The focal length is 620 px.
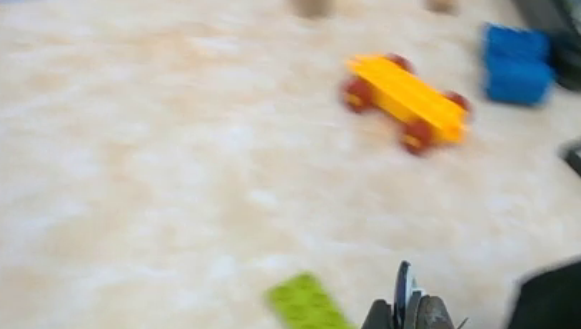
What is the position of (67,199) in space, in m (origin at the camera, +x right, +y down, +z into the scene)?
(-0.150, 0.026, 0.460)

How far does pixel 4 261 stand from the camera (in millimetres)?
425

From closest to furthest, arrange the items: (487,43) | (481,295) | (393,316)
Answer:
(393,316) < (481,295) < (487,43)

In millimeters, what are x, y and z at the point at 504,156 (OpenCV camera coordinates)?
(174, -7, 486)

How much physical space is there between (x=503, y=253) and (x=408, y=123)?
0.417 ft

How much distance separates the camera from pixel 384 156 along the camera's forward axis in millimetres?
487

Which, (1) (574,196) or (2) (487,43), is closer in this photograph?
(1) (574,196)

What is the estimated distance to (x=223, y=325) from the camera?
388 millimetres

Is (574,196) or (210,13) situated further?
(210,13)

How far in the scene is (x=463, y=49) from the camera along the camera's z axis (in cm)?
58.6

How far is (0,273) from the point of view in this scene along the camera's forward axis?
418mm

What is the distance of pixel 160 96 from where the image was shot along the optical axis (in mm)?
536

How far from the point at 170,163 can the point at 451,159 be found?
215mm

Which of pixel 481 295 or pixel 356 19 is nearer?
pixel 481 295

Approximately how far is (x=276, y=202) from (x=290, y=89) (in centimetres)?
12.6

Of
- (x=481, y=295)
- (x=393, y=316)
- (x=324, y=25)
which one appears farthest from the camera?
(x=324, y=25)

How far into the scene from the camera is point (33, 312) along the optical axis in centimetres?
39.9

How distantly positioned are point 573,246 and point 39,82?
0.437 meters

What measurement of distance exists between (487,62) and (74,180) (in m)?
0.346

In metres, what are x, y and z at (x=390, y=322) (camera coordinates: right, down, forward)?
(0.020, 0.032, 0.122)

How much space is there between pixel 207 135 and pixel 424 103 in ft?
0.561

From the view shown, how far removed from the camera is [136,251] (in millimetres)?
429

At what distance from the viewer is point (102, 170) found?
0.478m
